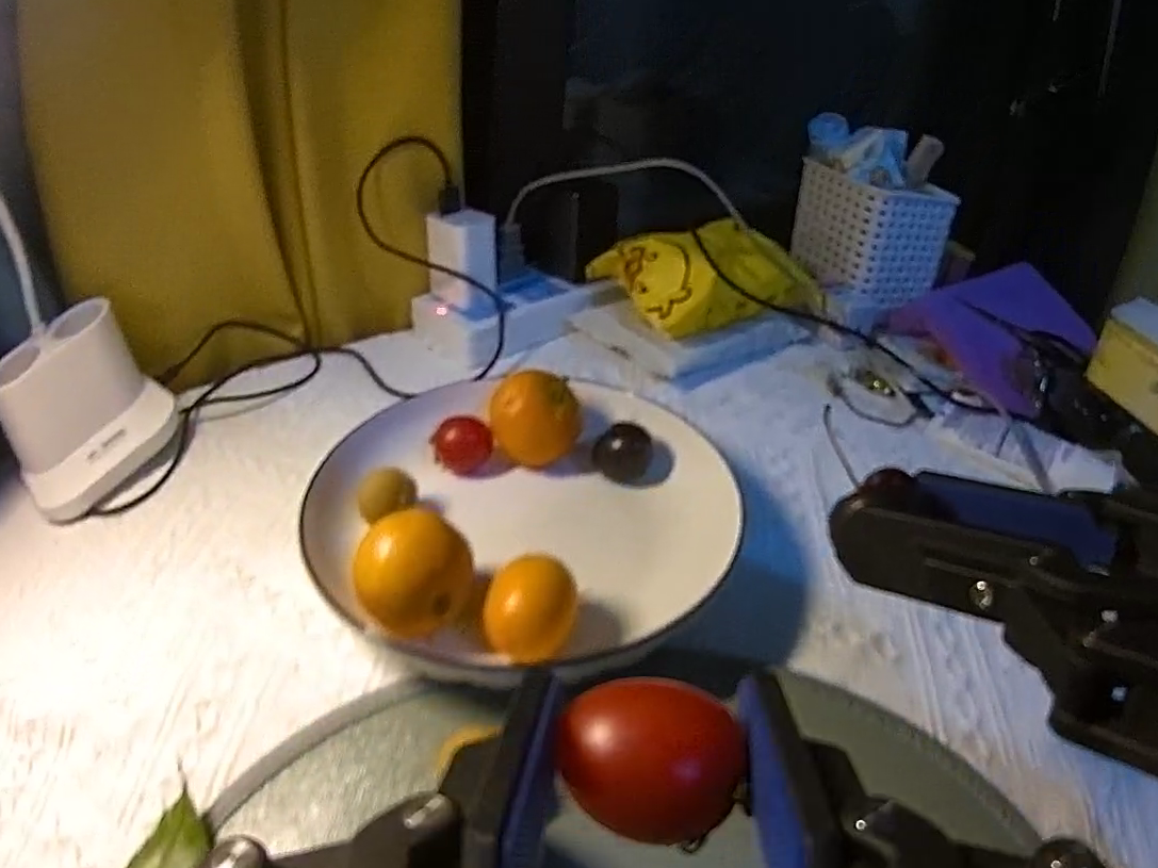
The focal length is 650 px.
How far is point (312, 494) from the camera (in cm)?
23.9
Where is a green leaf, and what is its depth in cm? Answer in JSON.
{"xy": [161, 865], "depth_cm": 14.3}
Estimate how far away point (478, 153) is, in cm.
40.6
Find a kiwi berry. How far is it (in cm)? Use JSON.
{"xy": [387, 489], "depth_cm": 24.9}
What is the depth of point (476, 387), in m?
0.310
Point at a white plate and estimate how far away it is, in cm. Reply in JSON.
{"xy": [683, 524], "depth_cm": 27.6}
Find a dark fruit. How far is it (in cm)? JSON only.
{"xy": [624, 455], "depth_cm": 28.9}
